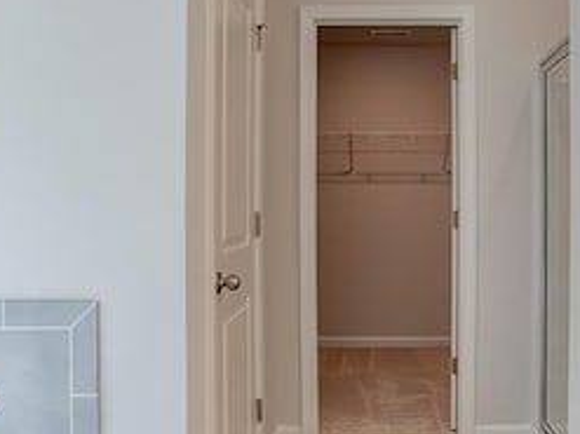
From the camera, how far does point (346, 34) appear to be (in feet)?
16.7

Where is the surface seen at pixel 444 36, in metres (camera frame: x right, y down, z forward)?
(1.21, -1.40, 5.07)

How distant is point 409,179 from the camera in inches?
211

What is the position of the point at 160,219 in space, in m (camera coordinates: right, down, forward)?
(-0.29, 0.00, 1.65)

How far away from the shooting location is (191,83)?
5.52 feet

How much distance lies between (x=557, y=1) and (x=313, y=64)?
1.17 metres

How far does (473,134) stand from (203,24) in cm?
162

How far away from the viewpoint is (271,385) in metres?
3.08

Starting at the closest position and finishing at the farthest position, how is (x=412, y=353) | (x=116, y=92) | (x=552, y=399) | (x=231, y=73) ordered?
(x=116, y=92) < (x=231, y=73) < (x=552, y=399) < (x=412, y=353)

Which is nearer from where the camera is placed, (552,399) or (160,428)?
(160,428)

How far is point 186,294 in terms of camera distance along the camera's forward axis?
5.48ft

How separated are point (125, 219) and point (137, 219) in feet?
0.09

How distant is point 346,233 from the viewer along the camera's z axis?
17.8 ft

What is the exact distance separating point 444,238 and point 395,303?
0.67m

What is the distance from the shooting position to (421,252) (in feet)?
17.7

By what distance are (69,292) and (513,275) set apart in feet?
6.73

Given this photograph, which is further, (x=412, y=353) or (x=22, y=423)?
(x=412, y=353)

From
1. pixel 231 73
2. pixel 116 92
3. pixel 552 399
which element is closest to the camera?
pixel 116 92

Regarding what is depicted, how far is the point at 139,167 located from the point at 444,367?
3.47m

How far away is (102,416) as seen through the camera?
5.55 ft

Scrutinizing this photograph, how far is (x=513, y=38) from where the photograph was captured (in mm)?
2994

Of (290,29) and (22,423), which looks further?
(290,29)

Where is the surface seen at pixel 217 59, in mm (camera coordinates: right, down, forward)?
(-196, -452, 1975)
